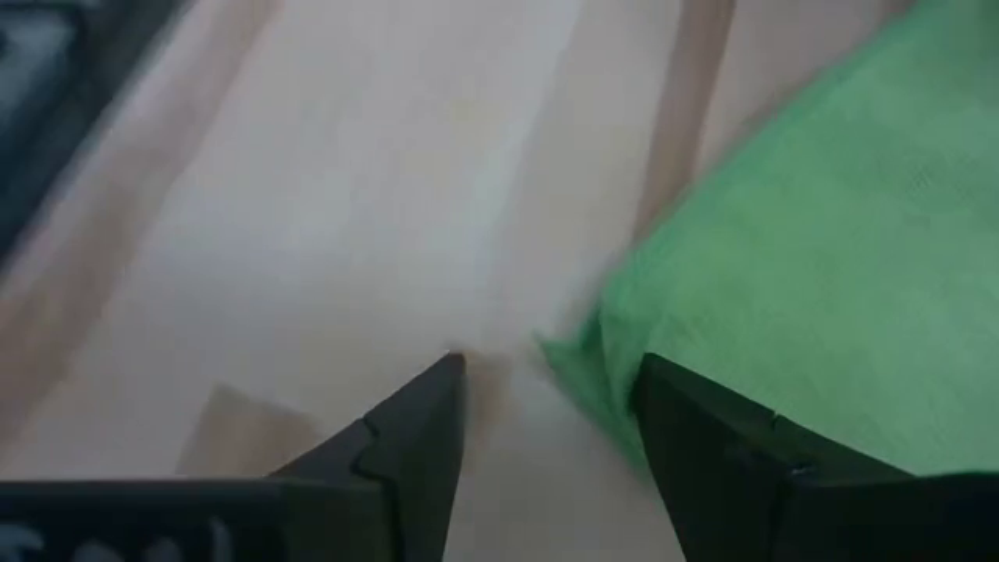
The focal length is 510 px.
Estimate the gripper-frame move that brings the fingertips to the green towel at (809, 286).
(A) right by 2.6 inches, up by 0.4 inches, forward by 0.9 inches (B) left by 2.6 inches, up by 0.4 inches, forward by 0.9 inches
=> A
